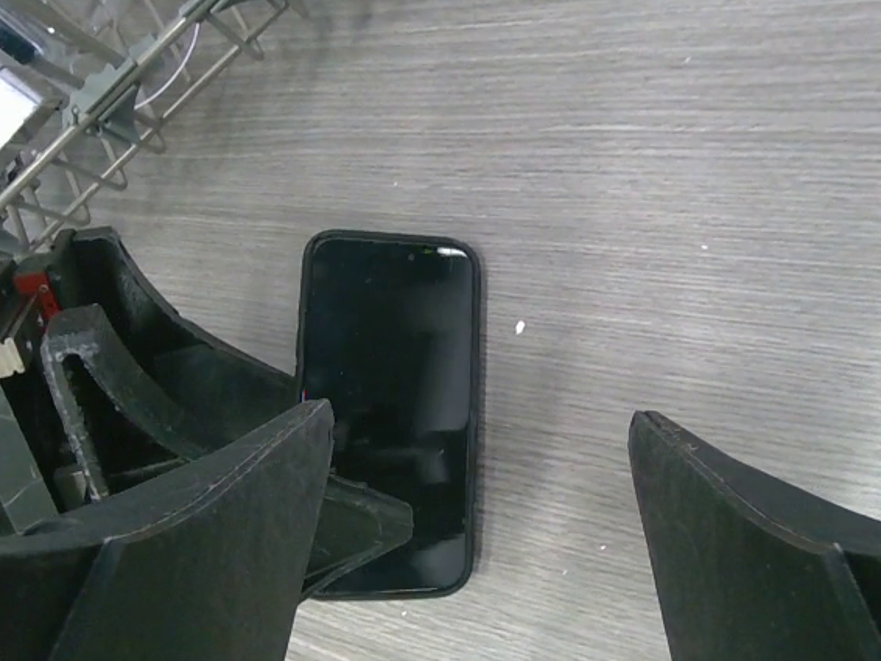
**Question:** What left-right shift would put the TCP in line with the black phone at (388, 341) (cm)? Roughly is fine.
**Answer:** Left by 4 cm.

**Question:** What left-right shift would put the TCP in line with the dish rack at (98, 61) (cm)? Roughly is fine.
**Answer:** Left by 16 cm.

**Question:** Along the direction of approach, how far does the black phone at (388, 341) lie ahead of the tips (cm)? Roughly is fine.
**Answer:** 9 cm.

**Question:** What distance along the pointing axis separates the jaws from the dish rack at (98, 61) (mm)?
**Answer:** 168 mm.

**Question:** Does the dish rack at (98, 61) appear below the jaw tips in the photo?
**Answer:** No.

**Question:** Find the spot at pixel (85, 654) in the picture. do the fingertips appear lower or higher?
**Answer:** Higher.

